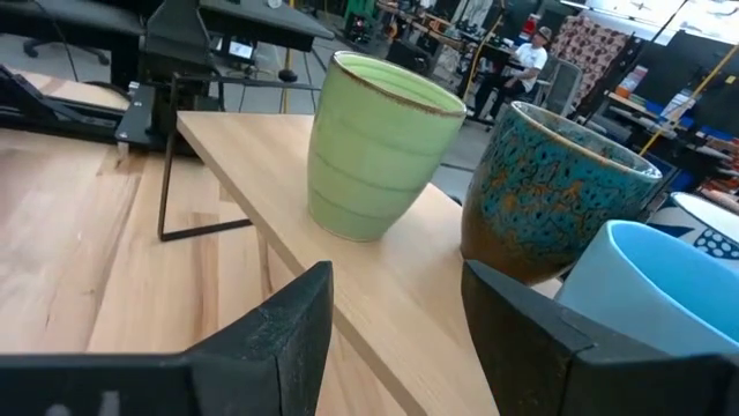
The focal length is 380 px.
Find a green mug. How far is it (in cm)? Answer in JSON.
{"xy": [388, 121], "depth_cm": 20.0}
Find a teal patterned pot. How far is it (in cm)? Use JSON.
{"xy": [560, 180], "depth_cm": 20.8}
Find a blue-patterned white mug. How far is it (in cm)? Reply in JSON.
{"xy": [691, 218], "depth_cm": 18.8}
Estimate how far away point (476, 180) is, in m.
0.259
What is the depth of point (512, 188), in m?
0.227
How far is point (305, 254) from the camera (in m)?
0.231
